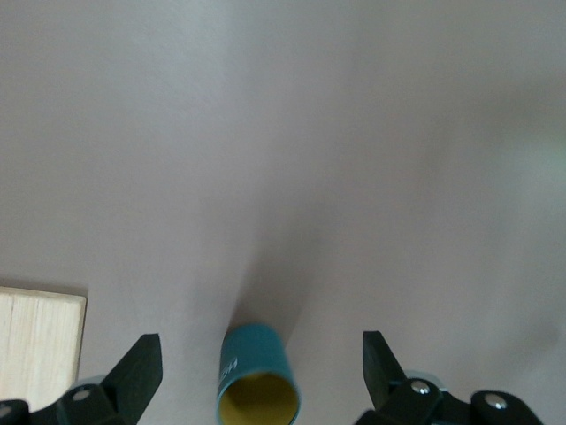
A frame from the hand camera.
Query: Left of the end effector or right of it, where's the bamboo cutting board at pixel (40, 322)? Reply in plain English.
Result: I'm going with left.
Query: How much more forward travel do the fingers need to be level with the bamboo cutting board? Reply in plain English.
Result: 0.177 meters from the fingertips.
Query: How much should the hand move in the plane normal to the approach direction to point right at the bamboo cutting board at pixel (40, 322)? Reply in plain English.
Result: You'd move 0.238 meters to the left and 0.072 meters down.
